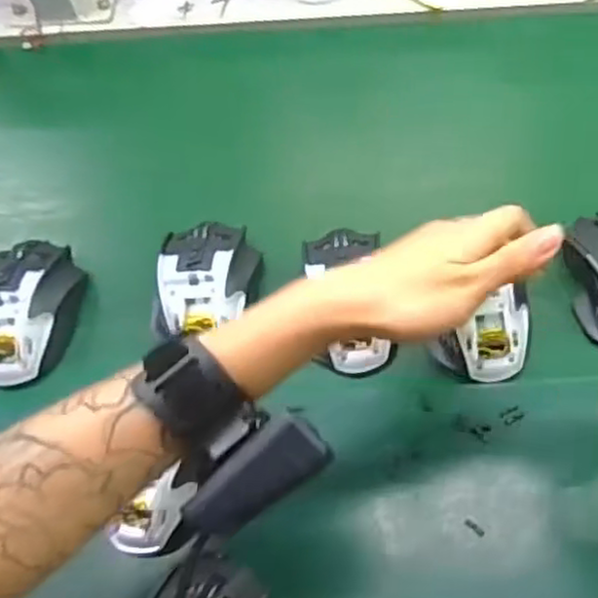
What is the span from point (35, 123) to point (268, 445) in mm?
596

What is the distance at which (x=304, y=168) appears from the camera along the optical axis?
3.491 feet

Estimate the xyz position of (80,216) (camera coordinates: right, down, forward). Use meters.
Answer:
(-0.252, -0.090, 0.902)

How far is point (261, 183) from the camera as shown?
1047 millimetres

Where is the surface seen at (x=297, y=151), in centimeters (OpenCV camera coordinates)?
(0.8, -20.7, 104.5)

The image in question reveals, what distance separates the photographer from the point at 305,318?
1.046 feet

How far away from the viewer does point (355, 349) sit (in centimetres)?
47.5

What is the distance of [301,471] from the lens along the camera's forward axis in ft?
1.025

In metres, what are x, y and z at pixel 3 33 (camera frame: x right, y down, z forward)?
(-0.280, -0.254, 0.782)

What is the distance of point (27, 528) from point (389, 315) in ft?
0.588

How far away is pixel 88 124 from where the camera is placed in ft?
2.787

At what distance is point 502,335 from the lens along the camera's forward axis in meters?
0.450

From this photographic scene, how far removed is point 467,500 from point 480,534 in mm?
23

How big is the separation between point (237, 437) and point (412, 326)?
9.8 centimetres

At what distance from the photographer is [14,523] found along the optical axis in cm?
29.2

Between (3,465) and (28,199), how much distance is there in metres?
0.364

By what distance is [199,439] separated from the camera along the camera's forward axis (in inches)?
12.29

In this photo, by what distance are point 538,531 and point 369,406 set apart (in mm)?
165
